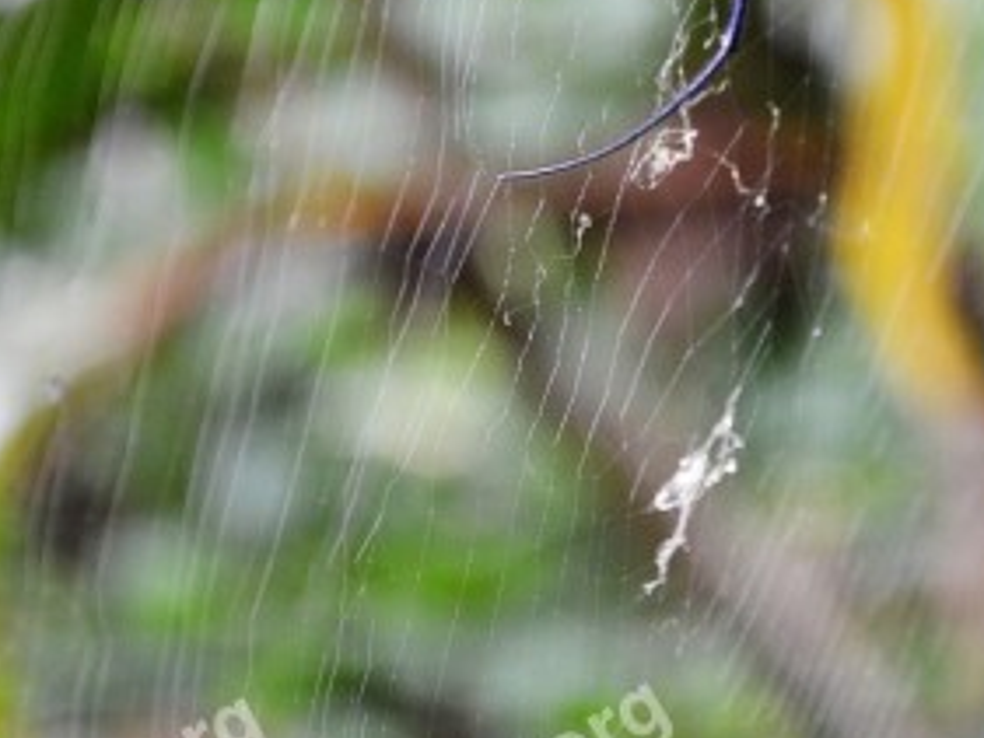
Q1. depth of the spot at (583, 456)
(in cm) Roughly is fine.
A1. 63 cm

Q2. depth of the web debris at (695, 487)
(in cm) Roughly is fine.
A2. 59 cm

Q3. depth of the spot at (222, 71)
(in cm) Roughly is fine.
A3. 68 cm

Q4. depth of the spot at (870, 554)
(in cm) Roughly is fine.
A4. 69 cm

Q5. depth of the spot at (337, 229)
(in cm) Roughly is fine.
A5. 61 cm

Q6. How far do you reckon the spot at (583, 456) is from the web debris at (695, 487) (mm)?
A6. 41 mm

